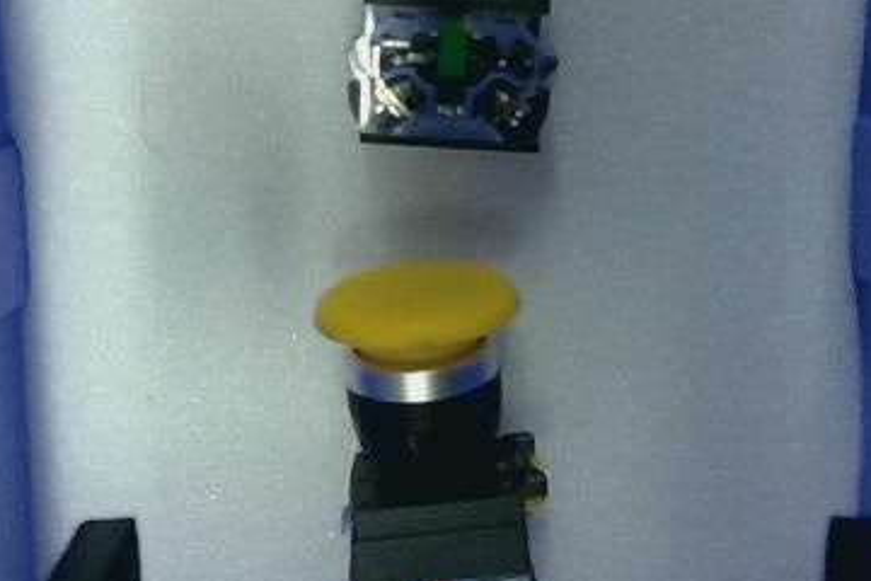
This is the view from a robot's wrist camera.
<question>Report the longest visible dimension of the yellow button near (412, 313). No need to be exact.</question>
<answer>about 4 centimeters</answer>
